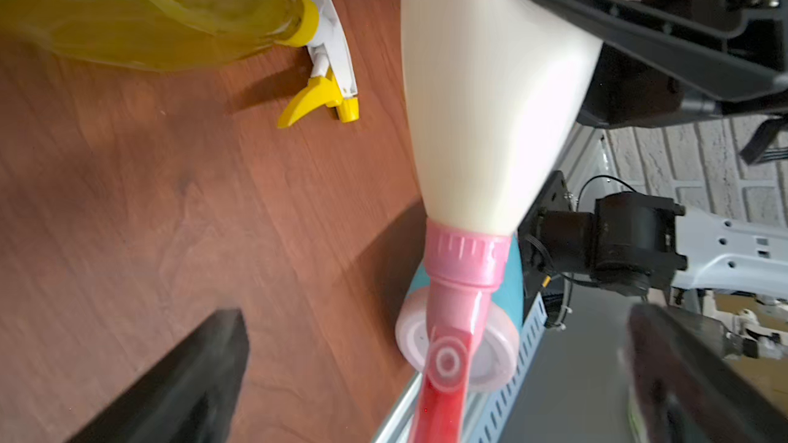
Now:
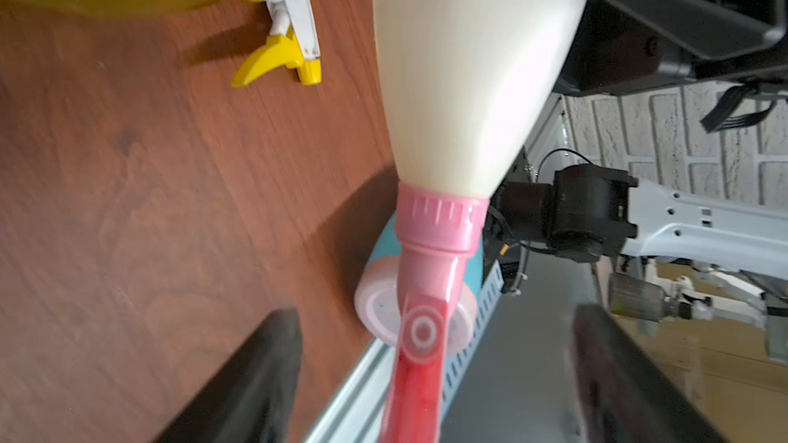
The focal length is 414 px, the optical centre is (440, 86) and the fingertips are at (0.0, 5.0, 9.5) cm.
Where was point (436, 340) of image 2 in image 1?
[459, 370]
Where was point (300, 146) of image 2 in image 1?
[340, 181]
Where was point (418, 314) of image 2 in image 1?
[442, 345]
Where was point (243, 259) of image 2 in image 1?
[288, 292]
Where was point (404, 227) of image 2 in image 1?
[432, 262]
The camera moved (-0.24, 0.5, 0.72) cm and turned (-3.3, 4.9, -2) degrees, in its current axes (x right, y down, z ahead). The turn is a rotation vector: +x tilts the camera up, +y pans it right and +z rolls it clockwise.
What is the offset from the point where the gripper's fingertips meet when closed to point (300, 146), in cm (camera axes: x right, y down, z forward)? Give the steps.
Match in image 1: (340, 181)
Lens distortion: small
Corrected for the turn = (340, 181) rotated by (3.3, -4.9, 2) degrees = (300, 154)
Disparity in y = 154 - 146 = 8 px, too small to triangulate
Depth by eye ≈ 28.0 cm
Right of the camera ≈ -9.4 cm
Down from the camera ≈ 3.7 cm
From the fingertips = (right, down, depth) - fingertips = (-9.4, 3.7, 28.0) - (0.0, 5.0, 9.5) = (-9.4, -1.3, 18.5) cm
Would the fingertips close on that exact spot? no
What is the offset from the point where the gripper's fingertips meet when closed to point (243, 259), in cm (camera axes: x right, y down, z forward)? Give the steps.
Match in image 1: (288, 292)
Lens distortion: small
Corrected for the turn = (288, 292) rotated by (3.3, -4.9, 2) degrees = (244, 264)
Disparity in y = 264 - 259 = 5 px, too small to triangulate
Depth by eye ≈ 24.1 cm
Right of the camera ≈ -11.4 cm
Down from the camera ≈ 9.4 cm
From the fingertips = (right, down, depth) - fingertips = (-11.4, 9.4, 24.1) - (0.0, 5.0, 9.5) = (-11.4, 4.4, 14.6) cm
Would the fingertips close on that exact spot? no
